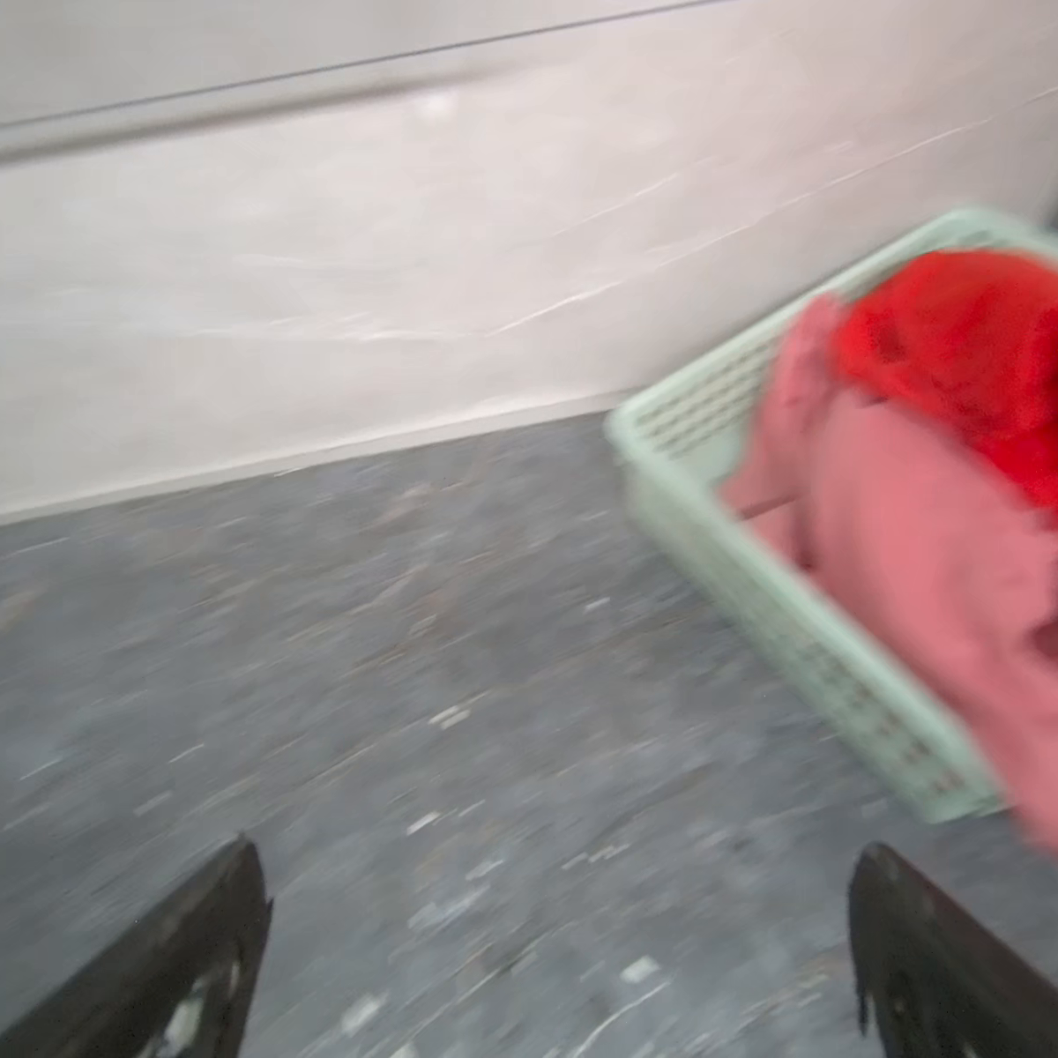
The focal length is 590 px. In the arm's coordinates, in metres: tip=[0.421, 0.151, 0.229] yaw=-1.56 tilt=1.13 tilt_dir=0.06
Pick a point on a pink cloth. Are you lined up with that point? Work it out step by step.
Pink cloth: pixel (907, 526)
Spot straight below the gripper: (606, 968)
Gap right in the image ≈ 0.152 m
Gap up in the image ≈ 0.150 m
Image right, in the arm's axes = (cos(yaw), sin(yaw)) = (cos(-1.56), sin(-1.56)) = (0.011, -1.000)
Image up, in the arm's axes = (-sin(yaw), cos(yaw)) = (1.000, 0.011)
Move = gap right × image right + gap up × image up = 0.152 × (0.011, -1.000) + 0.150 × (1.000, 0.011) = (0.152, -0.150) m
New position = tip + move = (0.421, 0.151) + (0.152, -0.150) = (0.573, 0.001) m
Distance to move = √(0.152² + (-0.150)²) = 0.214 m
Lined up (within 0.02 m)? 0.214 ≥ 0.02, so no
